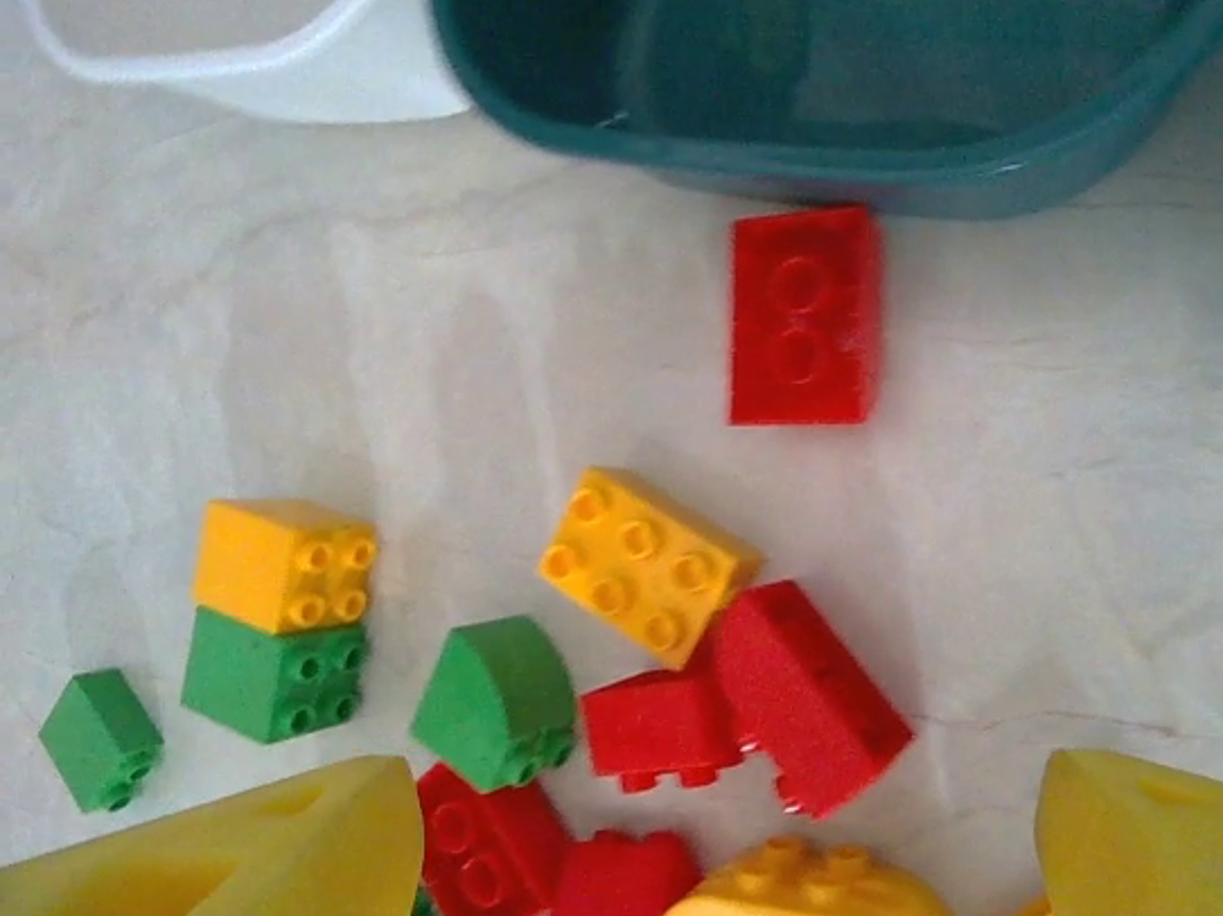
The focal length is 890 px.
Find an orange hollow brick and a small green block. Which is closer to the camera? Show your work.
Orange hollow brick: at (283, 565), depth: about 25.1 cm
Small green block: at (499, 700), depth: about 21.9 cm
Comparison: 21.9 < 25.1
Answer: small green block
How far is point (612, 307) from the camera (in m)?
0.245
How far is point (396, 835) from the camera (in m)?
0.087
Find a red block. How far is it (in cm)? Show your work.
Position in the image: (808, 265)
Opposite edges: (806, 213), (806, 423)
Size in the image = 423 - 213 = 210 px
True size: about 4.7 cm
Distance from the camera = focal length * true size / size in the image = 890 * 4.7 / 210 = 19.9 cm
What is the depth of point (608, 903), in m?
0.214
